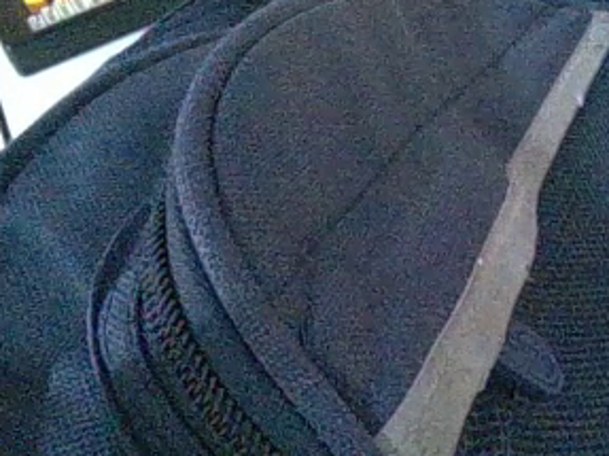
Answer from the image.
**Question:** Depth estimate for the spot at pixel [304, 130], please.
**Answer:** 15.4 cm

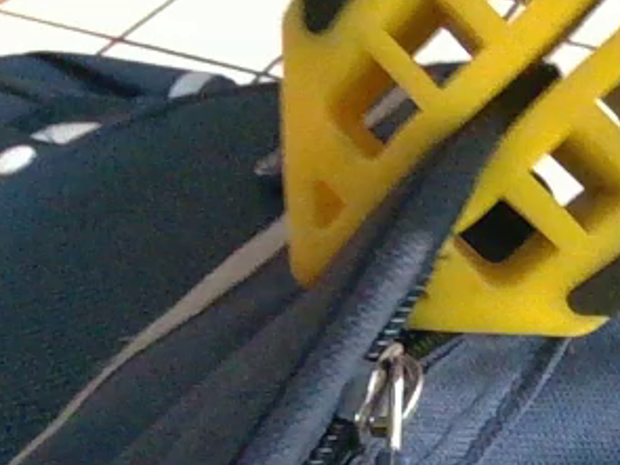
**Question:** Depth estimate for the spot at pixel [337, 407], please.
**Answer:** 8.9 cm

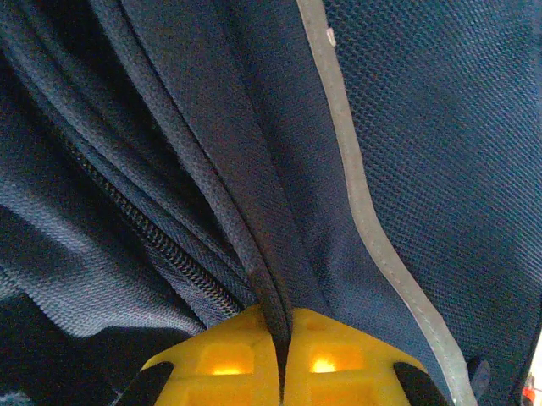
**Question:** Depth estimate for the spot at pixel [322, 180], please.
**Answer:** 11.2 cm

